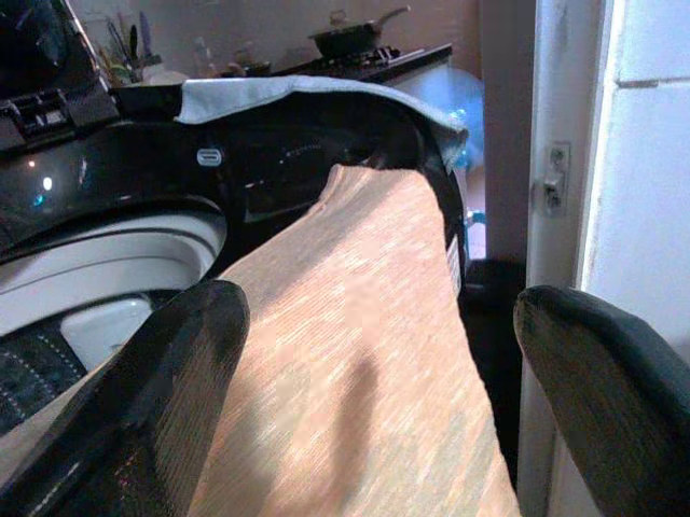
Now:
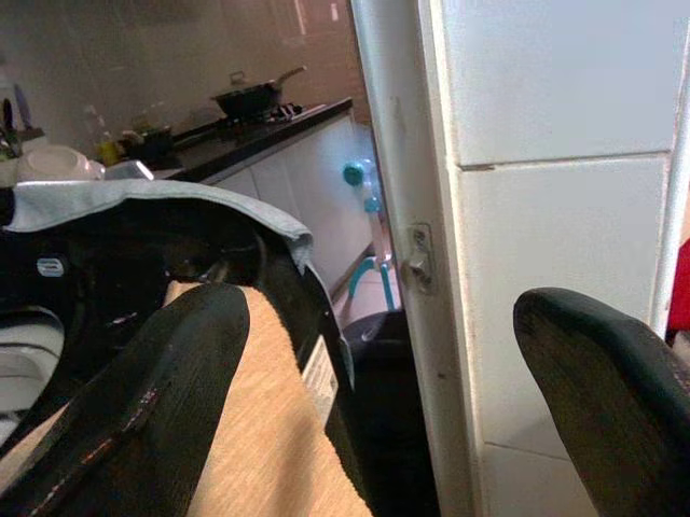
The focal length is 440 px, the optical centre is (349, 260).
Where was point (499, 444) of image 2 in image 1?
hidden
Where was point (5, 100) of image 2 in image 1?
[133, 26]
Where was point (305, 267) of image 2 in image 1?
[451, 169]
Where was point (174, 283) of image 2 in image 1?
[337, 166]
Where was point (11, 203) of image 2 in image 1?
[178, 97]
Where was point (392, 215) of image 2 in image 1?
[534, 132]
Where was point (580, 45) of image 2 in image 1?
out of view
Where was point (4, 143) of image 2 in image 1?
[129, 67]
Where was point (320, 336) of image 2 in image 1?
[455, 235]
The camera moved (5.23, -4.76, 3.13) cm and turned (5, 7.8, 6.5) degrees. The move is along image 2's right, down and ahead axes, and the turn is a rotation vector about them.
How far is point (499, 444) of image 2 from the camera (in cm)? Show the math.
Same point in image 1: hidden, so can't triangulate
Estimated depth: about 41.4 cm
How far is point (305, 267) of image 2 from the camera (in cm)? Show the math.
Same point in image 1: (451, 169)
Lens distortion: small
With the camera's turn undone = (451, 169) rotated by (-5, -7.8, -6.5) degrees = (380, 203)
Shift in x = 380 - 305 = 75 px
Pixels from centre = 380 - 349 = 31 px
Depth = (focal length * move right - pixels from centre * move ahead) / shift = (440 * 5.23 - 31 * 3.13) / 75 = (2301.2 - 97.03) / 75 = 2204.17 / 75 = 29.4 cm
